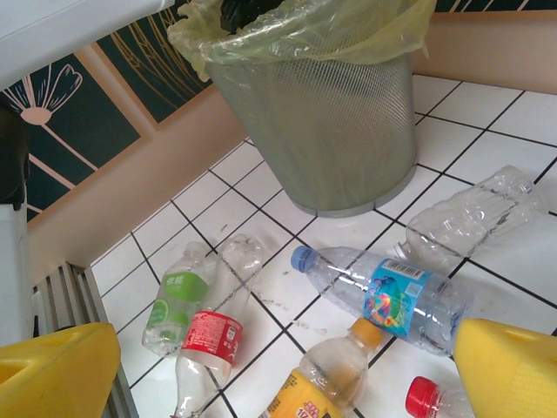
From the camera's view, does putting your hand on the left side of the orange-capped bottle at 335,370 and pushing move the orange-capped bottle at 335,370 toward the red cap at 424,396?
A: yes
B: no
A

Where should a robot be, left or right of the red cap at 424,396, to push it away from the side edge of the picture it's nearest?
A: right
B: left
A

